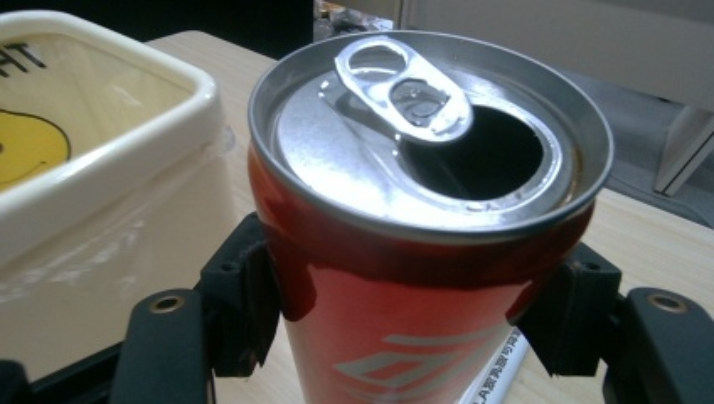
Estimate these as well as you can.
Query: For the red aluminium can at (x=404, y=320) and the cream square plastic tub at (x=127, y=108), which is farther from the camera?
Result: The cream square plastic tub.
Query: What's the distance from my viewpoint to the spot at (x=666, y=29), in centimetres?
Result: Roughly 110.2 cm.
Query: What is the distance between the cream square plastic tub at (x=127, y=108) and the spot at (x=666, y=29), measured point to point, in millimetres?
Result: Roughly 1472 mm.
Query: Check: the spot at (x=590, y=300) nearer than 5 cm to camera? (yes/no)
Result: No.
